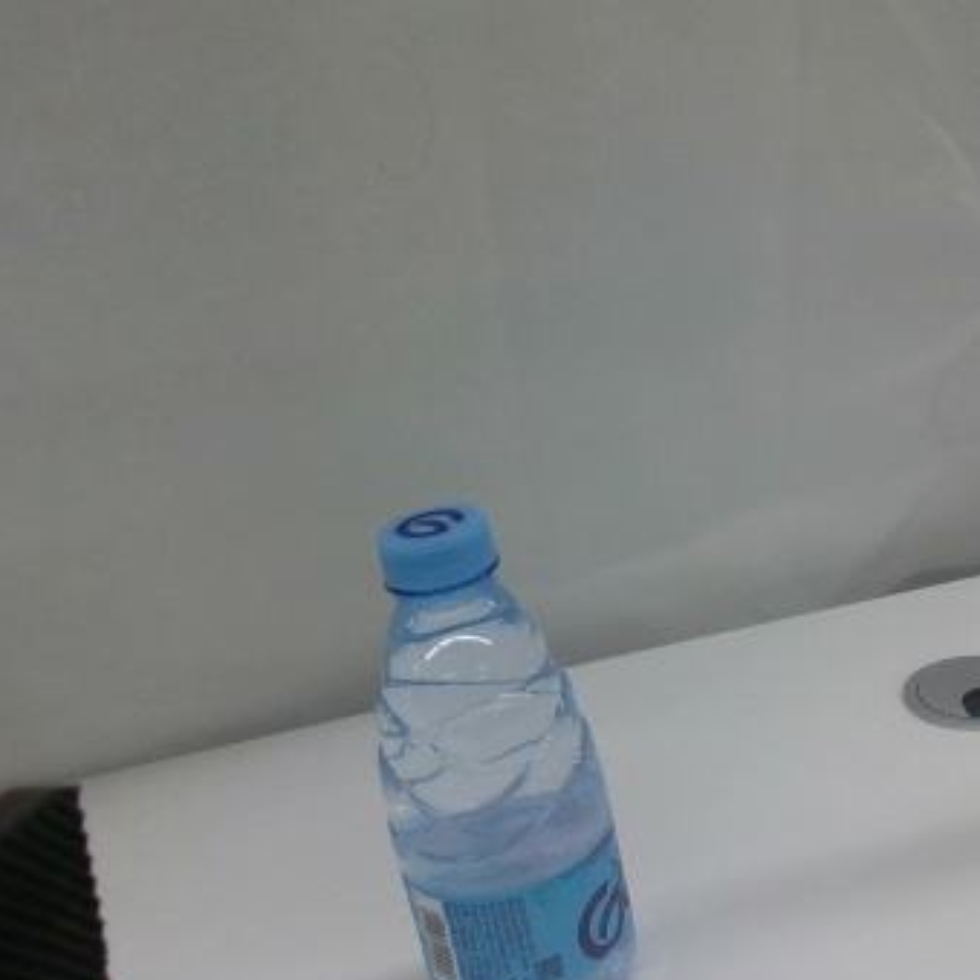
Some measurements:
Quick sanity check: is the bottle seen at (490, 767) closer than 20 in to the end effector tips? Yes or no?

yes

